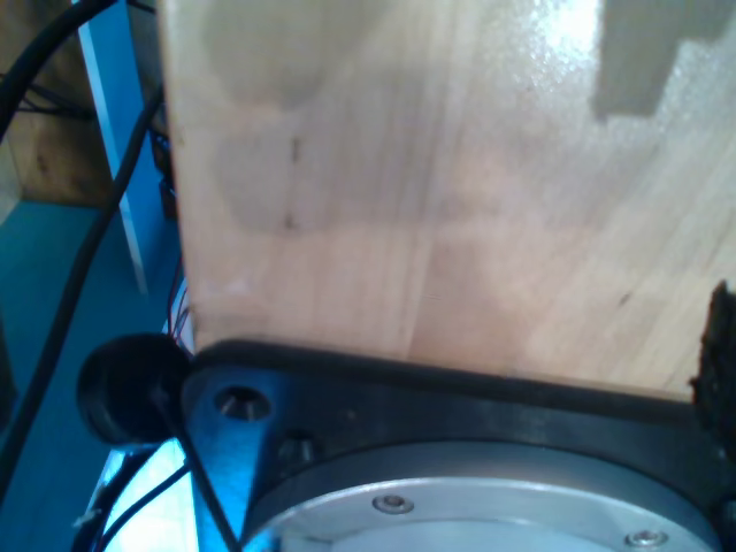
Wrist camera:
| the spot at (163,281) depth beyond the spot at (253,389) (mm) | 932 |
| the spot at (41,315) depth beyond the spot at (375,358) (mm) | 979 |
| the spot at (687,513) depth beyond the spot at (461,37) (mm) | 59 |
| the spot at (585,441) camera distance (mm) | 133 |
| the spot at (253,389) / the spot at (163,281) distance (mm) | 975 |
